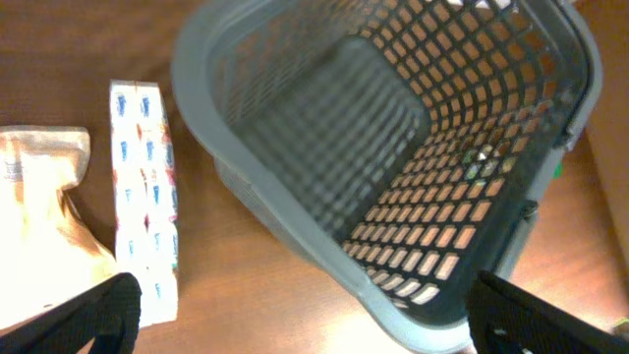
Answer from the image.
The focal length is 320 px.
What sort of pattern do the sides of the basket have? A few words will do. A grid of small openings
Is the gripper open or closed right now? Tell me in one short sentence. The gripper looks open, with its two dark fingers far apart.
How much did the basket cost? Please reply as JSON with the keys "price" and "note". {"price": null, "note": "The photo can't show what the basket cost."}
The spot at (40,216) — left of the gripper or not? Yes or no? yes
